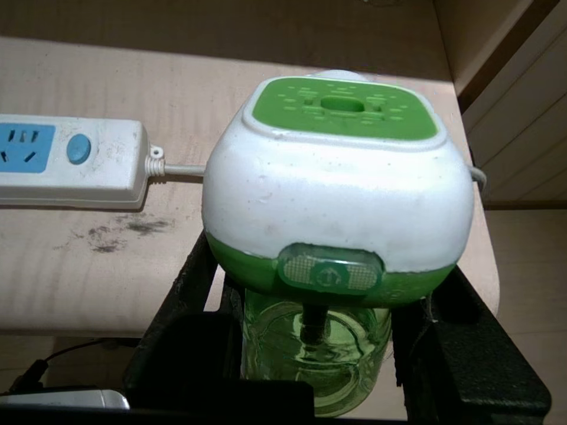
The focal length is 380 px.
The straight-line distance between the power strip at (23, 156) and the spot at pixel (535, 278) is 120.1 cm.
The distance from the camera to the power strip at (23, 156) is 22.2 cm.
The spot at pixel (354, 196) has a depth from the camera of 7.3 cm.
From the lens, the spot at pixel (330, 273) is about 7.4 cm away.
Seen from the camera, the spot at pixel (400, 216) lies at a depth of 7.3 cm.
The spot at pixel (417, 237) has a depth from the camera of 7.3 cm.
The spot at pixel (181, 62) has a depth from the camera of 30.9 cm.
